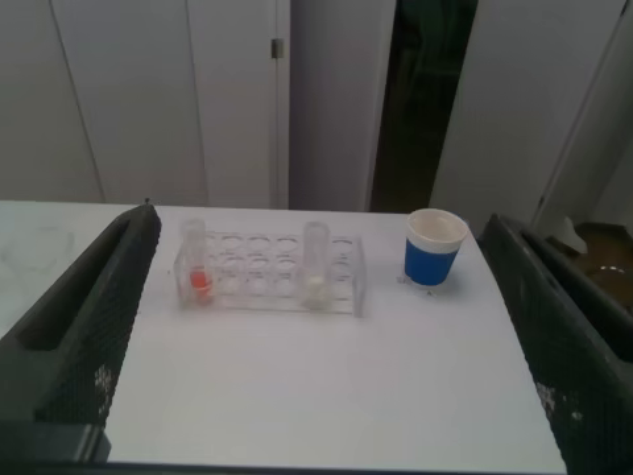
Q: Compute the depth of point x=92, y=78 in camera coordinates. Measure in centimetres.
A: About 129.0 centimetres
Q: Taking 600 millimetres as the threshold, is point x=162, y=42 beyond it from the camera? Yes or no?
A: Yes
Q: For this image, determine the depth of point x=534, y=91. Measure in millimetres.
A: About 1455 millimetres
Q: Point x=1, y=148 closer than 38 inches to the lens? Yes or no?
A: No
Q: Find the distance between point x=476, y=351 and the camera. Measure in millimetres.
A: About 519 millimetres
